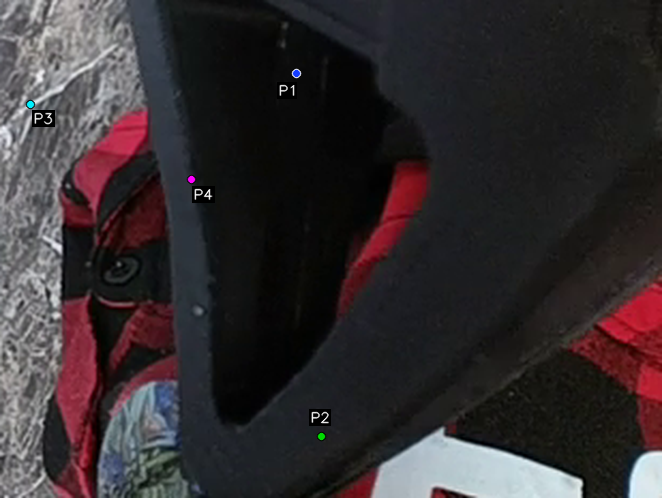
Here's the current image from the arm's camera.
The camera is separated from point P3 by 39 centimetres.
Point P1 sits 8 centimetres from the camera.
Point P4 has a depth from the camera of 7 centimetres.
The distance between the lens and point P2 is 7 centimetres.
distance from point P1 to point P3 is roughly 36 centimetres
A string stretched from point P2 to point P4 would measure 3 centimetres.
